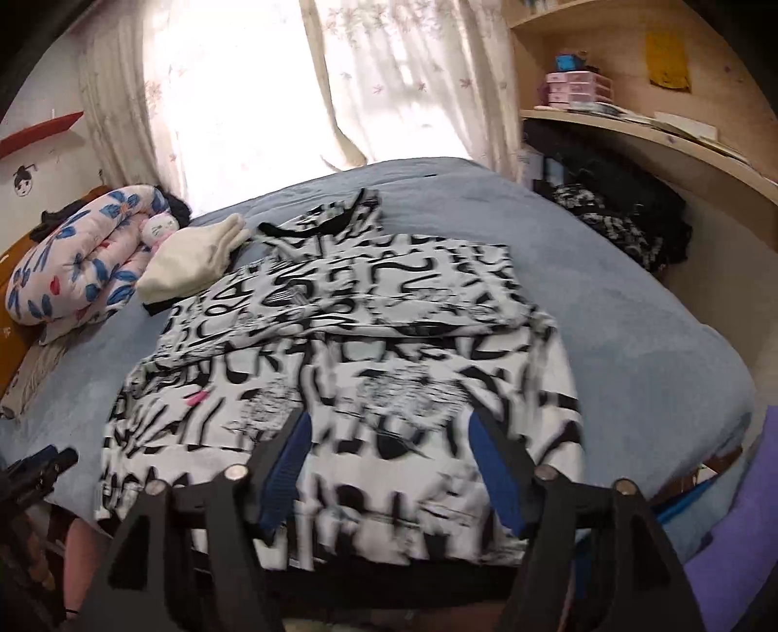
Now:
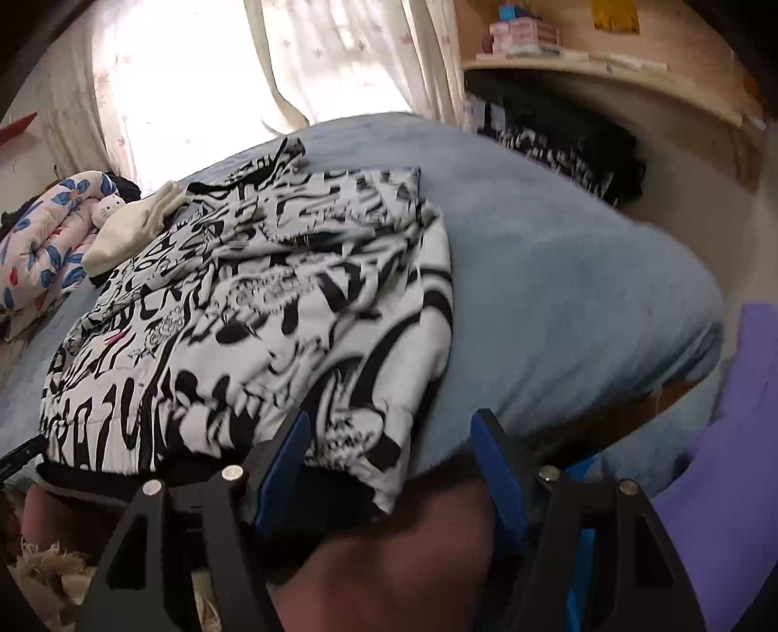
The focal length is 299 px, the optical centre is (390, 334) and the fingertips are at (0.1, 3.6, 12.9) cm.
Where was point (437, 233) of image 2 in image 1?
[560, 351]
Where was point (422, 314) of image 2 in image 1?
[565, 444]
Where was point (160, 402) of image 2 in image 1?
[318, 511]
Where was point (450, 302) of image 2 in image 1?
[582, 432]
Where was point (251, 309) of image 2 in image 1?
[403, 421]
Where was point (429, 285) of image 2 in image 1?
[568, 414]
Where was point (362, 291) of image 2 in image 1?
[513, 416]
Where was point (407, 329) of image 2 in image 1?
[550, 453]
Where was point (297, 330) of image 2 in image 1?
[464, 451]
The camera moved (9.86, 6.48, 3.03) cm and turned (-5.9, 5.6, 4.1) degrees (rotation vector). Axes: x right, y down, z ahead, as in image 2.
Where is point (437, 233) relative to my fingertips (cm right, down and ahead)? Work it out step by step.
Same point in image 1: (560, 351)
Lens distortion: too large to triangulate
Estimated depth ≈ 24.1 cm
Right of the camera ≈ 4.1 cm
Down from the camera ≈ -8.6 cm
From the fingertips = (right, down, depth) − fingertips = (4.1, -8.6, 24.1) − (0.1, 3.6, 12.9) = (4.0, -12.2, 11.2) cm
If I closed now, would that point be between the fingertips? no
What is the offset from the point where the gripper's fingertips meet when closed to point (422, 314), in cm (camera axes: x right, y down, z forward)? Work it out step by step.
Same point in image 1: (565, 444)
Lens distortion: too large to triangulate
Estimated depth ≈ 17.5 cm
Right of the camera = (x − centre x) × depth ÷ focal length = (422 − 390) × 17.5 ÷ 299 = 1.9 cm
Down from the camera = (y − centre y) × depth ÷ focal length = (314 − 334) × 17.5 ÷ 299 = -1.2 cm
From the fingertips = (right, down, depth) − fingertips = (1.9, -1.2, 17.5) − (0.1, 3.6, 12.9) = (1.8, -4.8, 4.6) cm
If I closed now, would that point be between the fingertips? no
